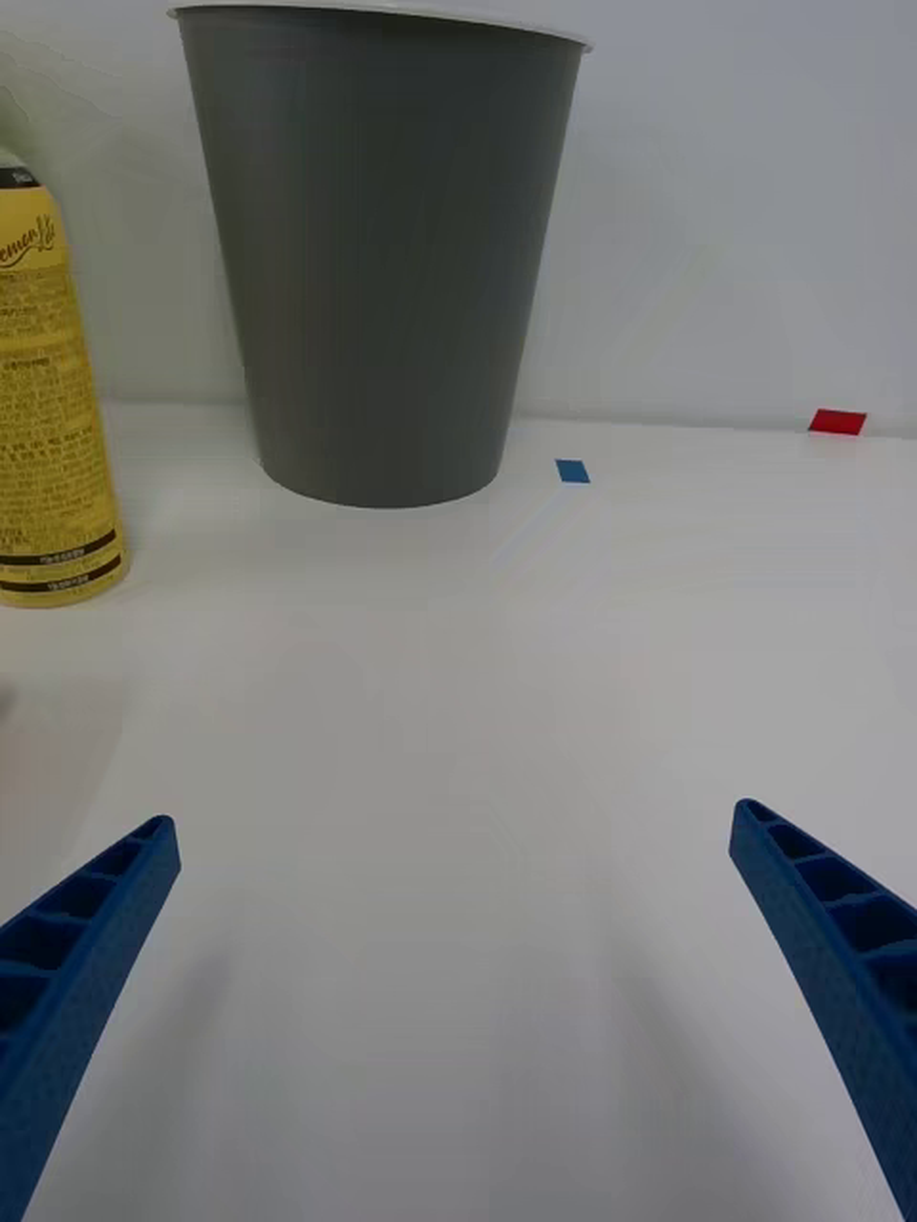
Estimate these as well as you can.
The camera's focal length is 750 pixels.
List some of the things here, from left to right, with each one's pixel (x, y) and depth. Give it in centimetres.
yellow bottle: [62, 533], 31.3 cm
gray paper cup: [383, 182], 33.6 cm
blue tape piece: [570, 470], 50.7 cm
red tape piece: [826, 421], 61.5 cm

